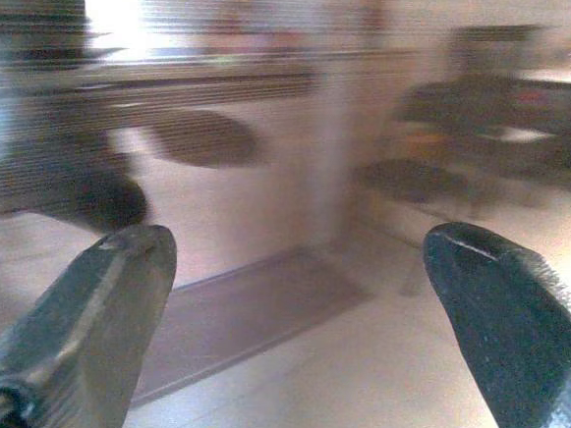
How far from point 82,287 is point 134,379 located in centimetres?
2.3

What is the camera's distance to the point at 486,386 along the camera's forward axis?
79 millimetres

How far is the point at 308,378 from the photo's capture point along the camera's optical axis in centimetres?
84.5

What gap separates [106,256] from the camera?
7.2cm

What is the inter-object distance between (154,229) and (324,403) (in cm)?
85.9

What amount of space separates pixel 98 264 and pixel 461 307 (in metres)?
0.07

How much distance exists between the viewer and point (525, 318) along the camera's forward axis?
0.07 meters

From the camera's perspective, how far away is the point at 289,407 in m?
0.83

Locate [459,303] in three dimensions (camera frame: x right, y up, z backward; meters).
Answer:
(0.037, -0.019, -0.086)

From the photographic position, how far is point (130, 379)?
0.241ft

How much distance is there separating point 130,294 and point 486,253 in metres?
0.07

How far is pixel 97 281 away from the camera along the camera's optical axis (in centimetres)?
6.6

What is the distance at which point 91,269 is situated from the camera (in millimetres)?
69

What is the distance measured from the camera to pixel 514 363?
6.8 centimetres

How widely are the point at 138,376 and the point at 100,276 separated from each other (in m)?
0.03

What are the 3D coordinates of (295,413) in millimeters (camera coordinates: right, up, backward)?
(20, -418, -835)

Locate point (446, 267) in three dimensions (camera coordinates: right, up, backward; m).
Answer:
(0.036, -0.012, -0.089)
